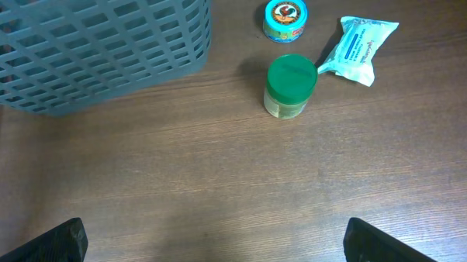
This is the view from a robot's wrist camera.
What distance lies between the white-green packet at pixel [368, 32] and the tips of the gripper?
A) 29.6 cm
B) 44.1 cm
B)
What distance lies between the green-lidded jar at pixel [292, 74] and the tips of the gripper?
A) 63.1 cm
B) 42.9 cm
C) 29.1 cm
C)
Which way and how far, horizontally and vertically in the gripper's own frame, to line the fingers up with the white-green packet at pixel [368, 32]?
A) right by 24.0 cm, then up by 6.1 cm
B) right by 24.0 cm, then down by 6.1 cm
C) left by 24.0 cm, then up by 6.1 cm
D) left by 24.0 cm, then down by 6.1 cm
A)
